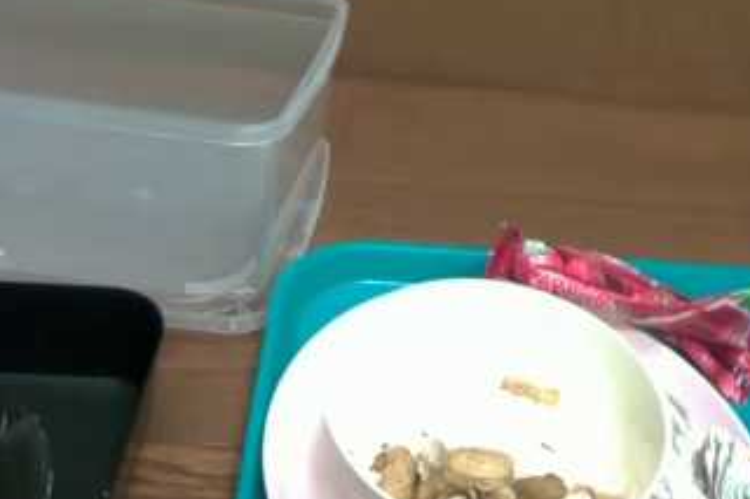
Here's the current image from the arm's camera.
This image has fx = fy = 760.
How far apart are the fingertips and the scraps seen at (x=493, y=488)?
(A) 4 cm
(B) 9 cm
(C) 17 cm
=> C
